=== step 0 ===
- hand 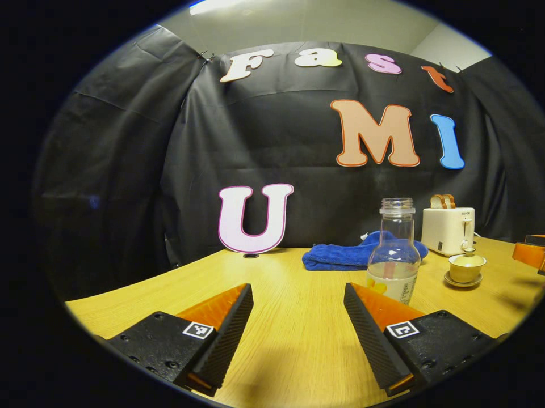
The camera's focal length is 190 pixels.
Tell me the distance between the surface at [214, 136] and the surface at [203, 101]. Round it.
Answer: 28 cm.
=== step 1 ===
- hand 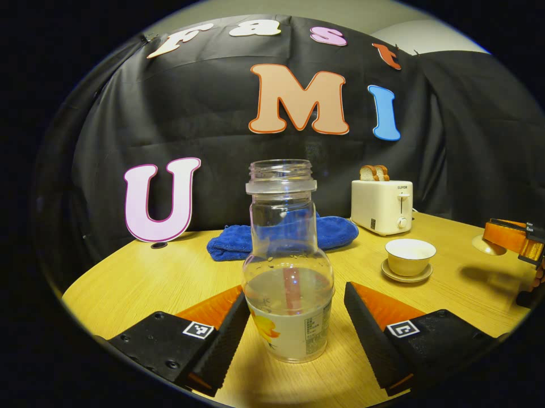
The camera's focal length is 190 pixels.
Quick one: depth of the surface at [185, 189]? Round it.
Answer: 53 cm.
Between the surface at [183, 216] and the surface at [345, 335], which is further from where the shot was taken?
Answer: The surface at [183, 216].
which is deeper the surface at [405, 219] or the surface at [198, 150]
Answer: The surface at [198, 150].
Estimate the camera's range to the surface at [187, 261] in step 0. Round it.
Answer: 72 cm.
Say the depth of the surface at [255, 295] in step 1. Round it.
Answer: 10 cm.
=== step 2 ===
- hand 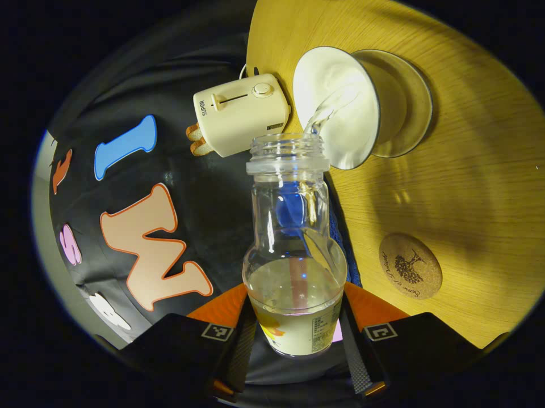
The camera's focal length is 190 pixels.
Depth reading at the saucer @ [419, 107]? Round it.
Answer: 7 cm.
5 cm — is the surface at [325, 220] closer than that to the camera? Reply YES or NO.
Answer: NO.
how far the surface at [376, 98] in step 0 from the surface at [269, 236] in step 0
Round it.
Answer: 82 cm.
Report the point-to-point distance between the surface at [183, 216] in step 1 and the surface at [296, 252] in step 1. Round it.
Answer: 50 cm.
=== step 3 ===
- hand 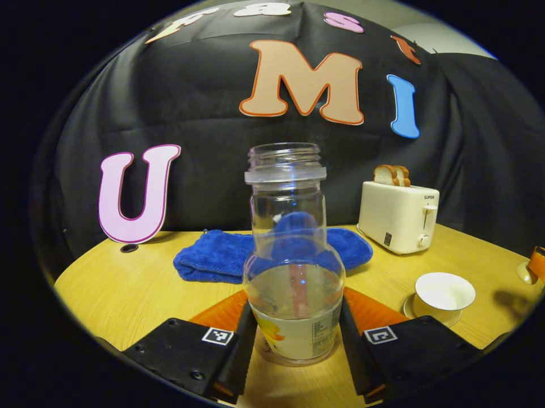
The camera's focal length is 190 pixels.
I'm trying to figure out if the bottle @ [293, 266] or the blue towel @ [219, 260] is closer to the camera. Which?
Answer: The bottle.
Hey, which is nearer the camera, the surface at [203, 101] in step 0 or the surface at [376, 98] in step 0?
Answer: The surface at [376, 98] in step 0.
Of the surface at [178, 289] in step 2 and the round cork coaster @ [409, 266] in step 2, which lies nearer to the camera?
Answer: The round cork coaster @ [409, 266] in step 2.
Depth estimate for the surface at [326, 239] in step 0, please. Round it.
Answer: 65 cm.
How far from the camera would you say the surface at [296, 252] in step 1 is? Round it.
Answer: 10 cm.
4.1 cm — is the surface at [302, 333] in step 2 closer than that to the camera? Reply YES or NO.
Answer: NO.
